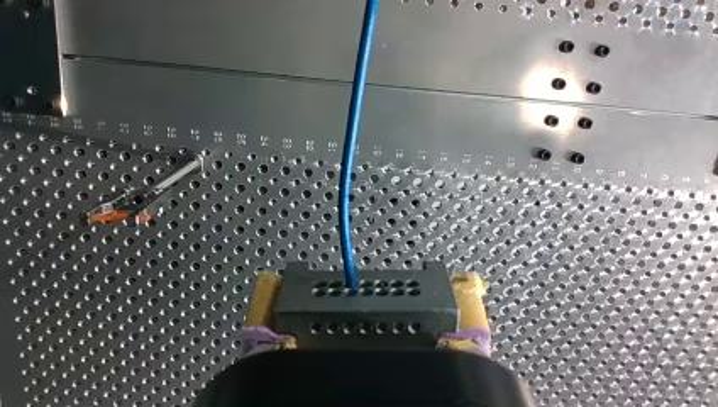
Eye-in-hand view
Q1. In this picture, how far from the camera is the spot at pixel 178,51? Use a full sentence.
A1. In this image, the depth of the spot at pixel 178,51 is roughly 42.2 centimetres.

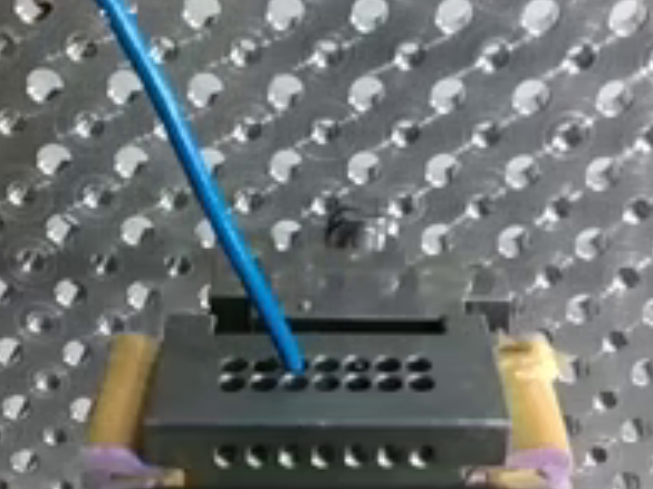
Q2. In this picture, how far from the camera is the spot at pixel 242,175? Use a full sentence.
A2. In this image, the depth of the spot at pixel 242,175 is roughly 25.6 centimetres.

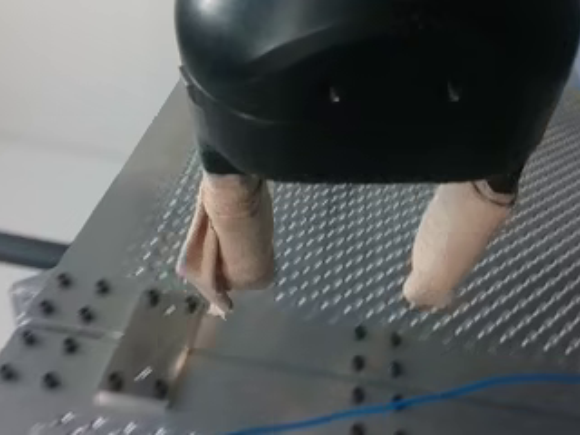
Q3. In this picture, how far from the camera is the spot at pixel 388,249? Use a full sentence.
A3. In this image, the depth of the spot at pixel 388,249 is roughly 54.7 centimetres.

